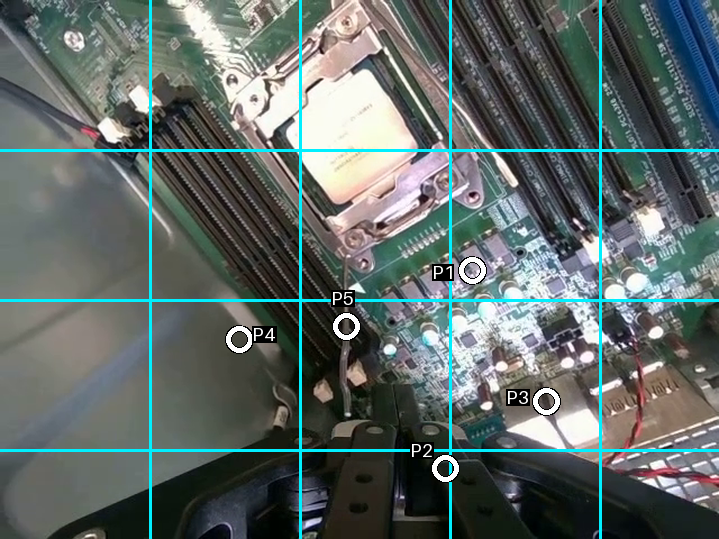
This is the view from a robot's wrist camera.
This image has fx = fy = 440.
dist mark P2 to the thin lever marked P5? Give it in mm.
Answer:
123 millimeters
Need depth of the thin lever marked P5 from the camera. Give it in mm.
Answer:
207 millimeters
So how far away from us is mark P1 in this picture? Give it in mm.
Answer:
190 millimeters
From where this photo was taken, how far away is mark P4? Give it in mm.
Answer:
212 millimeters
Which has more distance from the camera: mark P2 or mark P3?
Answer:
mark P3
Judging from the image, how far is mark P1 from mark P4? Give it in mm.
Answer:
113 millimeters
